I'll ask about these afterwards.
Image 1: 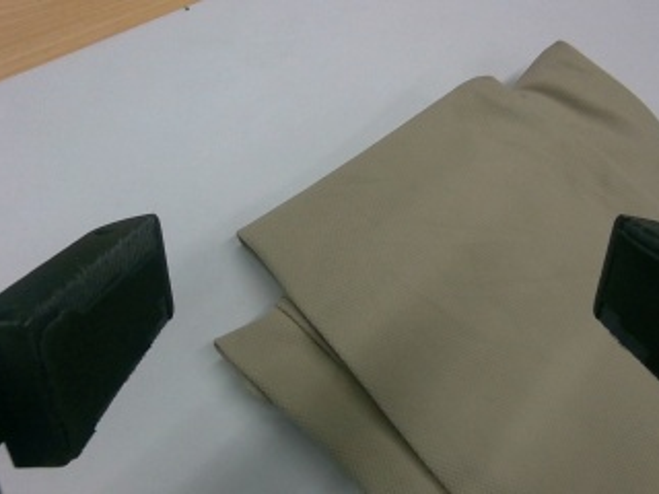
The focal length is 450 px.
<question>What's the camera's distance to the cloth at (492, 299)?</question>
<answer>149 mm</answer>
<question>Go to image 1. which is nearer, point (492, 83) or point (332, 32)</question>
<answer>point (492, 83)</answer>
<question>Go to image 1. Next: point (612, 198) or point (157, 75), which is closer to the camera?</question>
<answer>point (612, 198)</answer>
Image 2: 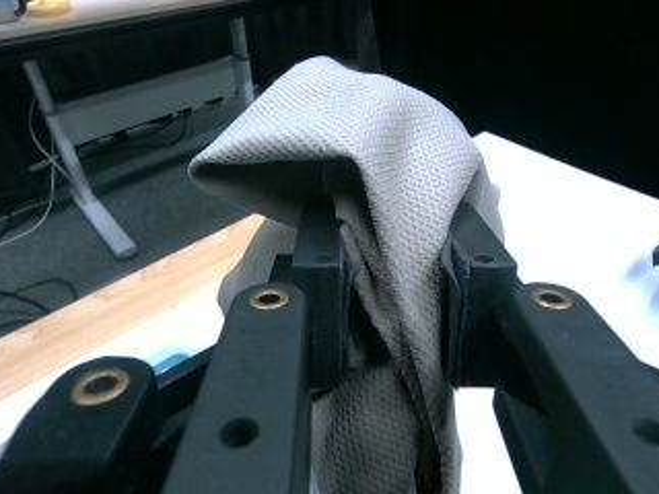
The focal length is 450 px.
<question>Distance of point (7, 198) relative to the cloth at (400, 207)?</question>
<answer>2151 mm</answer>
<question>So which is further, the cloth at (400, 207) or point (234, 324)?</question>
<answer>the cloth at (400, 207)</answer>
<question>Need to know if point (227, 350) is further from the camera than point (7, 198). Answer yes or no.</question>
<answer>no</answer>
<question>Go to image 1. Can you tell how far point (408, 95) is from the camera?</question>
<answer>220 mm</answer>
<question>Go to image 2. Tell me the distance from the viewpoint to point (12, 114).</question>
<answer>1650 mm</answer>
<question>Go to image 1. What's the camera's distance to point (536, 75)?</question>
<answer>194 mm</answer>
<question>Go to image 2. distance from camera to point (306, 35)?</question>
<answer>2669 mm</answer>
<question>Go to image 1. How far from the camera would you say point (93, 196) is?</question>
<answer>183 mm</answer>
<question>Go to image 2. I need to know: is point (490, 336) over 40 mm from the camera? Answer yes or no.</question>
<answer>yes</answer>
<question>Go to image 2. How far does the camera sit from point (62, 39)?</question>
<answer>1015 mm</answer>
